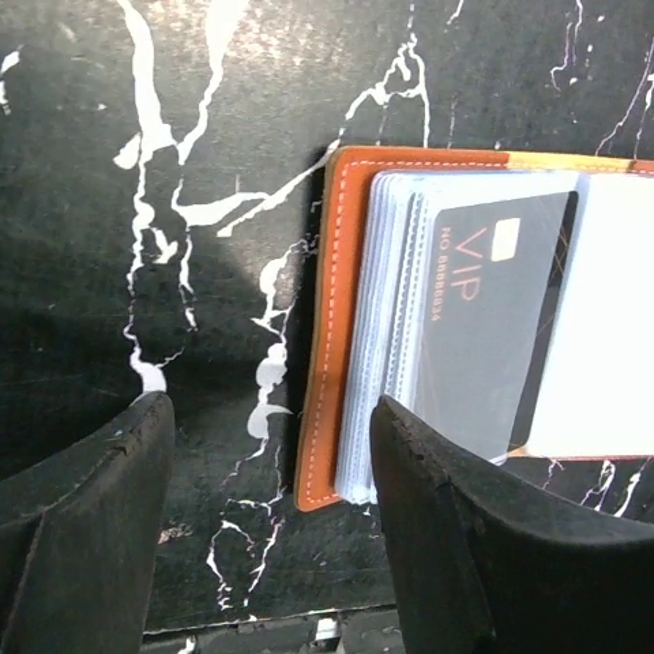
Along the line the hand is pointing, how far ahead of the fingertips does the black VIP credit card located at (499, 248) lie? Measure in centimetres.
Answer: ~3.4 cm
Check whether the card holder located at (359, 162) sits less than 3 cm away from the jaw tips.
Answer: no
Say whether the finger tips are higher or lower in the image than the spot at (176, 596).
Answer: higher
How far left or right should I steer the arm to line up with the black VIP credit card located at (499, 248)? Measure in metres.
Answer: right: 0.061 m
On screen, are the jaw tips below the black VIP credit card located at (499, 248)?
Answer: yes
